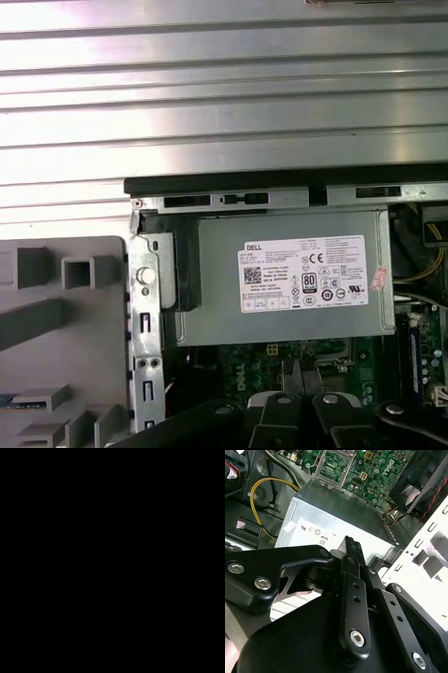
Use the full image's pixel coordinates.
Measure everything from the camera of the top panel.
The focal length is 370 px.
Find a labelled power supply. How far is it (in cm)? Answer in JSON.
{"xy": [289, 281], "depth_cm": 22.4}
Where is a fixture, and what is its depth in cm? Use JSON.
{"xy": [46, 319], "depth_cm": 34.5}
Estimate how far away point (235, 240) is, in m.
0.223
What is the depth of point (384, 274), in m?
0.225
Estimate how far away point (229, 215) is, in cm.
22.3
